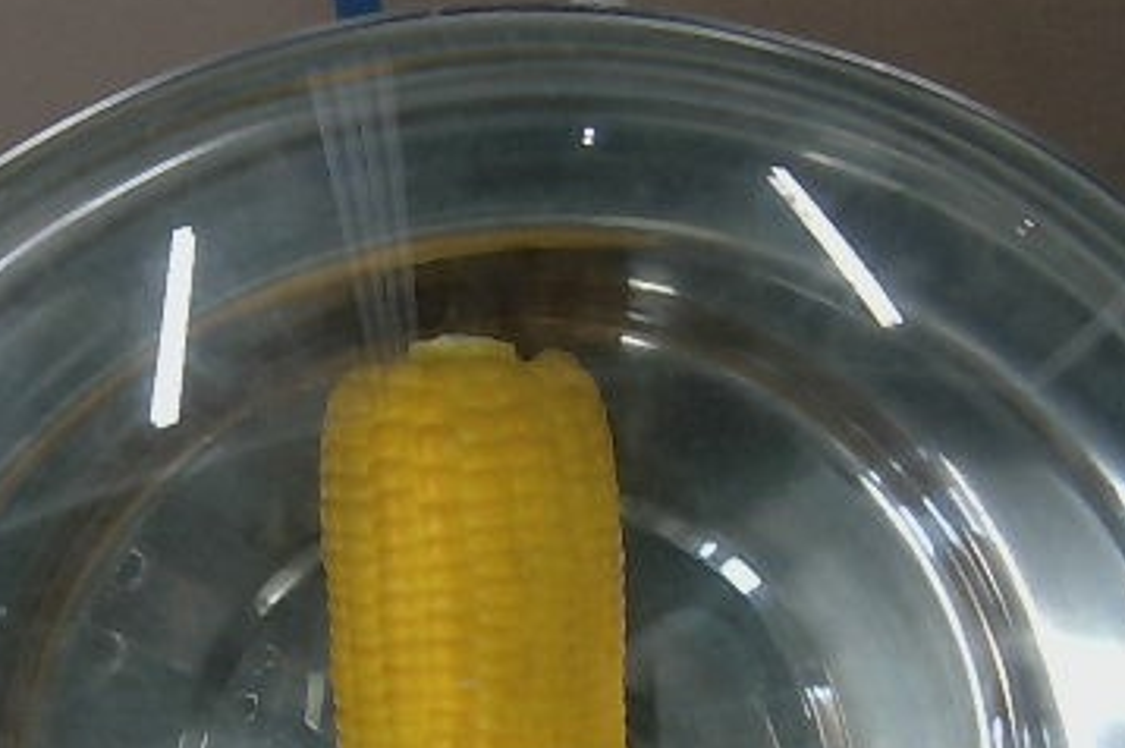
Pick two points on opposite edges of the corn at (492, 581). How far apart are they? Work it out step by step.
Real size ≈ 5.0 cm
Edge pixels: (327, 589), (622, 575)
Size in pixels = sqrt((622 - 327)^2 + (589 - 575)^2) = 295 px
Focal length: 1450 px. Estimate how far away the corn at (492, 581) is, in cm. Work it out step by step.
Depth = focal length * real size / size in pixels = 1450 * 5.0 / 295 = 24.6 cm
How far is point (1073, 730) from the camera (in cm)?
25.4
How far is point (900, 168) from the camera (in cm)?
19.3
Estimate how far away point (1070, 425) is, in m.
0.212
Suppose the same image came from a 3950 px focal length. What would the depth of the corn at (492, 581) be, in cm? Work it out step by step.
Depth = focal length * real size / size in pixels = 3950 * 5.0 / 295 = 66.9 cm
